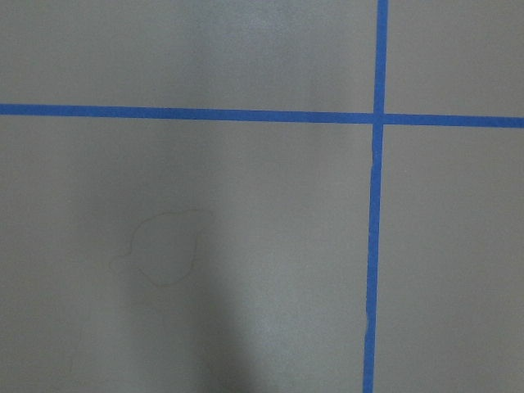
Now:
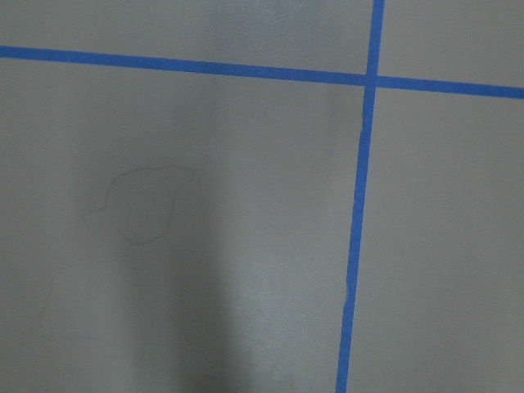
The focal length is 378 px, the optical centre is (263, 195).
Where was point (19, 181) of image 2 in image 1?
[46, 232]
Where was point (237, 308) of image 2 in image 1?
[261, 343]
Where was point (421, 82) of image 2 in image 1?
[425, 117]
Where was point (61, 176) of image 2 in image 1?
[87, 225]
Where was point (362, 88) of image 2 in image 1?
[369, 125]
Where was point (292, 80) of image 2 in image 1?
[303, 122]
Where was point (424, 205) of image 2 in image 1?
[436, 233]
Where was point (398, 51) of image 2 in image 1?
[402, 90]
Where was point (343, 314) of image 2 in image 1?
[365, 343]
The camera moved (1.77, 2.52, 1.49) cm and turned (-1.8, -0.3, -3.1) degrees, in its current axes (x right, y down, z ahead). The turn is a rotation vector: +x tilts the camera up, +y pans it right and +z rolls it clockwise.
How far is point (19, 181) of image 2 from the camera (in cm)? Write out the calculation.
In image 1: (46, 232)
Lens distortion: small
Without the rotation = (46, 232) rotated by (1.8, 0.3, 3.1) degrees = (48, 208)
Parallax in x = 48 - 19 = 29 px
Pixels from centre = 48 - 263 = -215 px
Depth = (focal length × move right - pixels from centre × move ahead) / parallax = (378 × 1.77 - (-215) × 1.49) / 29 = (669.06 - (-320.35)) / 29 = 989.41 / 29 = 34.1 cm
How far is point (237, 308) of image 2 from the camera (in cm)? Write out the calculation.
In image 1: (261, 343)
Lens distortion: small
Without the rotation = (261, 343) rotated by (1.8, 0.3, 3.1) degrees = (255, 329)
Parallax in y = 329 - 308 = 21 px
Pixels from centre = 329 - 195 = 134 px
Depth = (focal length × move down - pixels from centre × move ahead) / parallax = (378 × 2.52 - 134 × 1.49) / 21 = (952.56 - 199.66) / 21 = 752.9 / 21 = 35.9 cm
